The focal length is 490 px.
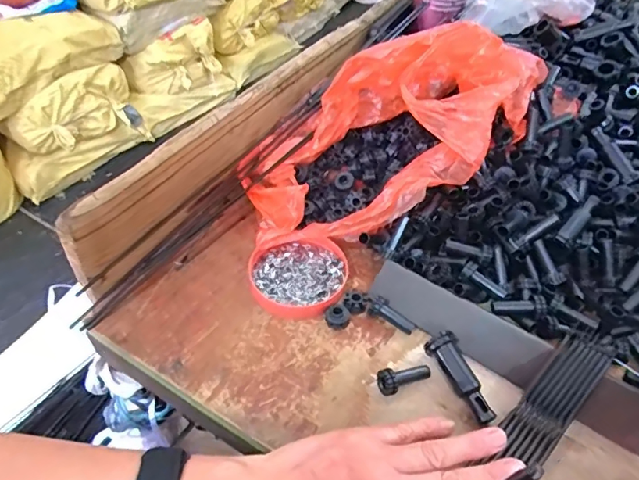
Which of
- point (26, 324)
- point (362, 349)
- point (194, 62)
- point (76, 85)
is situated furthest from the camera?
point (194, 62)

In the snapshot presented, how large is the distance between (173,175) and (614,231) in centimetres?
37.0

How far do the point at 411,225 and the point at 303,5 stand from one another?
203.4 centimetres

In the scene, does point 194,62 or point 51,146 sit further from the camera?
point 194,62

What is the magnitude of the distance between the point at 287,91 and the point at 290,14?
1807 millimetres

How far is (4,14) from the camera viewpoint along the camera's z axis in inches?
55.91

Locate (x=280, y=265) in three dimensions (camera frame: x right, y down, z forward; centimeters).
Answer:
(-3.3, 2.2, 41.4)

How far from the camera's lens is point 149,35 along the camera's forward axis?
1.648 m

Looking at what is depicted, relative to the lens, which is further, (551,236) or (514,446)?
(551,236)

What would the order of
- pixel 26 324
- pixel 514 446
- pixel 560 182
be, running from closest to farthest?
pixel 514 446
pixel 560 182
pixel 26 324

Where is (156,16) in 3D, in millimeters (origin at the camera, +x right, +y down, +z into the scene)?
(-528, -722, 1581)

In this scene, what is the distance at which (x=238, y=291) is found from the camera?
16.00 inches

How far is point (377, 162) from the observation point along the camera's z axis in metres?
0.496

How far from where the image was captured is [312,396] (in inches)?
13.61

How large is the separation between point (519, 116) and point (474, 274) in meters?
0.165

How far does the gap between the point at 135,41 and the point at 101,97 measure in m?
0.221

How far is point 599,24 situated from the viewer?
1.969ft

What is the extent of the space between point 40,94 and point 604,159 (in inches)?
58.81

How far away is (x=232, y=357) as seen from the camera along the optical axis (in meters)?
0.363

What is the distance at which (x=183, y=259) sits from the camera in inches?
16.91

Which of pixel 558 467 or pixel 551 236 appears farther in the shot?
pixel 551 236

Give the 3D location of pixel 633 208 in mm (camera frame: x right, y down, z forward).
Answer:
(263, -27, 409)

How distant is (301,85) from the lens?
0.523 m
